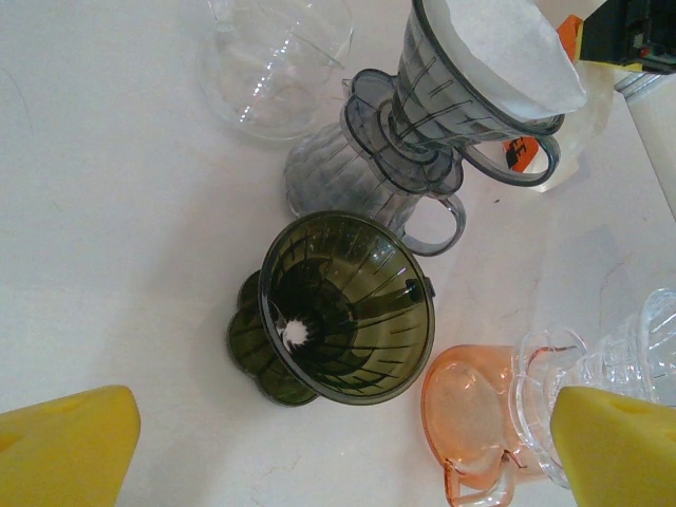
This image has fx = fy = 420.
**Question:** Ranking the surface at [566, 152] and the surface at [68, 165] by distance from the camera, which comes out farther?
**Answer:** surface at [566, 152]

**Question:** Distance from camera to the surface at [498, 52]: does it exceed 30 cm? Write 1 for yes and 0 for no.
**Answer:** 0

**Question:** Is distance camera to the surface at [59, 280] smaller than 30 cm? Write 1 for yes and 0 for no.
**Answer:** 1

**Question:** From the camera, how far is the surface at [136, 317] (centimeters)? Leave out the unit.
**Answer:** 24.0

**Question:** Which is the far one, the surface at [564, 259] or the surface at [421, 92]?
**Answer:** surface at [564, 259]

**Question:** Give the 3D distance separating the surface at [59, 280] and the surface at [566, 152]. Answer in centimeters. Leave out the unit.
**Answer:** 49.1

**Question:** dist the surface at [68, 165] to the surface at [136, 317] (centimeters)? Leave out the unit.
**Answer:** 10.5

